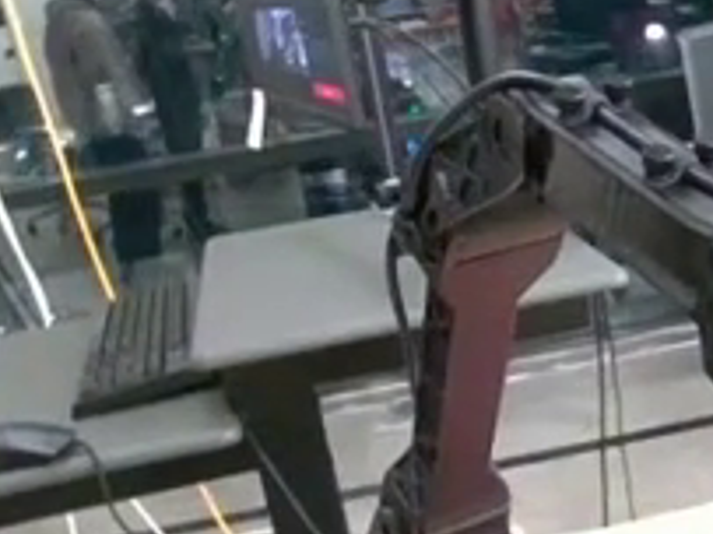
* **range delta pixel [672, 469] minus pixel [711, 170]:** 8.6 ft
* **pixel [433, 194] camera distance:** 1.9 ft
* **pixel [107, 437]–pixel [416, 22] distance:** 2.6 ft
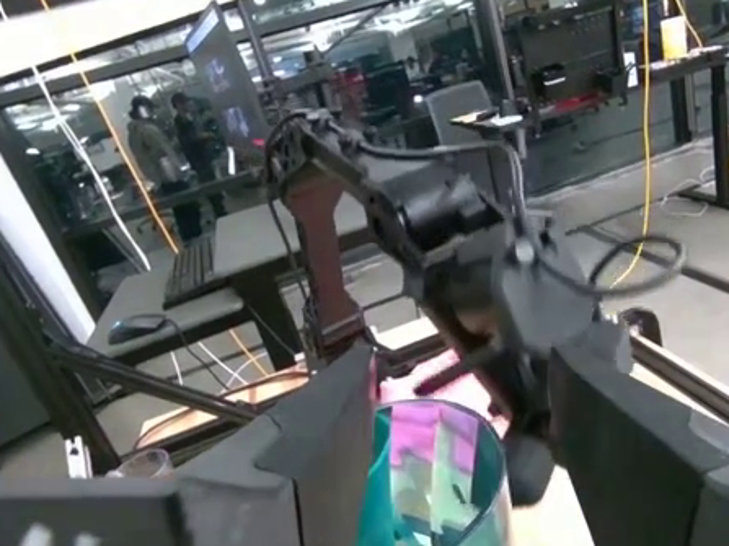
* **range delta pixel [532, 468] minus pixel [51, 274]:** -10.9 ft
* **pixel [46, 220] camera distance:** 12.3 ft
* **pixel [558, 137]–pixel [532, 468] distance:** 14.8 ft
